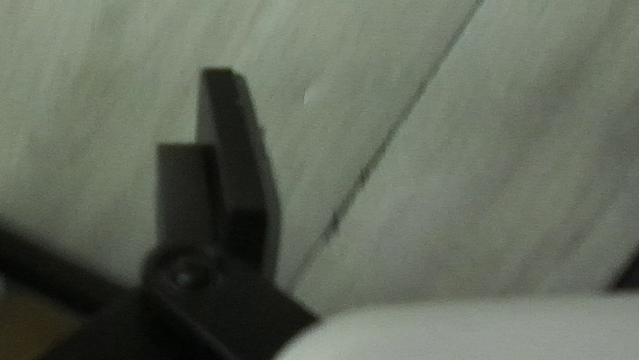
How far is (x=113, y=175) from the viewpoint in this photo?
48.6 cm

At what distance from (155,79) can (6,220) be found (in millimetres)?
118

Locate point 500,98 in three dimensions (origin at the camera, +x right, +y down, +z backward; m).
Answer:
(0.097, -0.046, -0.516)

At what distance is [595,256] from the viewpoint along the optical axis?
0.56 meters

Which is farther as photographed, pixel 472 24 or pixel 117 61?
pixel 472 24

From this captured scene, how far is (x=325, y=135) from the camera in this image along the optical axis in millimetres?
503

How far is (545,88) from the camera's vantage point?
0.52 metres

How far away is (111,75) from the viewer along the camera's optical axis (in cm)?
46.5

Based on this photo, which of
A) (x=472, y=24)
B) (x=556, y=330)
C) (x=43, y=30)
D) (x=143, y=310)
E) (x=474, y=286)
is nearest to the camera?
(x=556, y=330)

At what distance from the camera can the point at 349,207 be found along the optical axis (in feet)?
1.71

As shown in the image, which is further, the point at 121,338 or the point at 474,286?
the point at 474,286

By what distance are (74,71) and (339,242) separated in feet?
0.60

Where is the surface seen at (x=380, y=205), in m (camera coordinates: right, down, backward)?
(0.032, 0.014, -0.525)

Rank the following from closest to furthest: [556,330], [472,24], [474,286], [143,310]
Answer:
[556,330]
[143,310]
[472,24]
[474,286]

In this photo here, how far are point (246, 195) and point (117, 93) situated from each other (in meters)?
0.37

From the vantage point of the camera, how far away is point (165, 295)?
104mm

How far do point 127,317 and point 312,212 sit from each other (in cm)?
41.1

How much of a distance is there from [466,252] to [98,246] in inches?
8.39

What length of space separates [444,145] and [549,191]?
0.227 ft

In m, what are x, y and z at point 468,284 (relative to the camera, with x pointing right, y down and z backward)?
(0.084, 0.060, -0.554)

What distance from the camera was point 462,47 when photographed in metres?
0.50

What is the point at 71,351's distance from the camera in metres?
0.10
